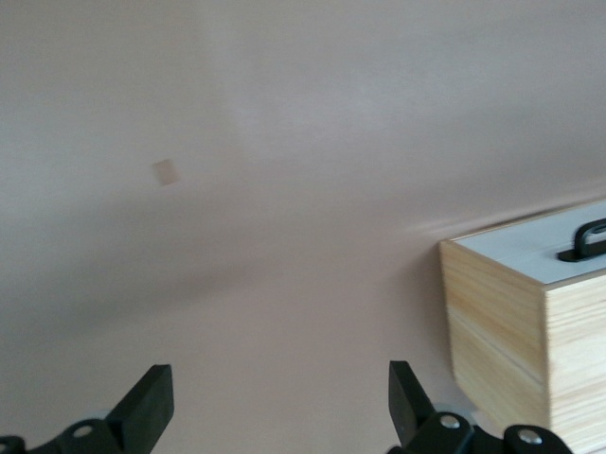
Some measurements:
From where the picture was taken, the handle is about four hundred seven millimetres away.
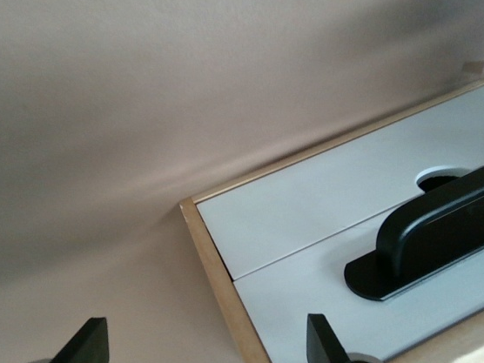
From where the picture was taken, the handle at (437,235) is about two hundred two millimetres away.
